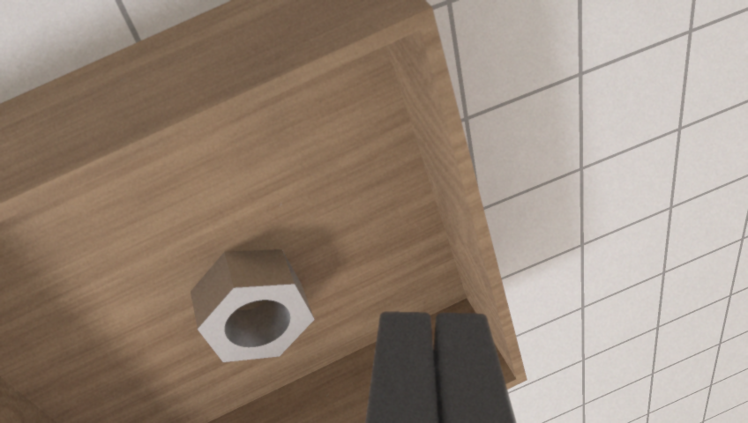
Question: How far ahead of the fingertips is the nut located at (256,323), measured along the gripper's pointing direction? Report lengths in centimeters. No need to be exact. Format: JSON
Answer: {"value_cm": 7}

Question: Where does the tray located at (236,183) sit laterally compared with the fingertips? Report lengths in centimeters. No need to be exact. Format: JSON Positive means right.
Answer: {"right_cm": -5}

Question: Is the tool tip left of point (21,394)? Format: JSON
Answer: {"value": false}

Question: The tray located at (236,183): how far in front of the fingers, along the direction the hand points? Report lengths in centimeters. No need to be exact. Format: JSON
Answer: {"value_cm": 8}

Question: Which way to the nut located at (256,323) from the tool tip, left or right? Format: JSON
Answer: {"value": "left"}

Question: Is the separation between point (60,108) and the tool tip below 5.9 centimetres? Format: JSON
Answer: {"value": false}

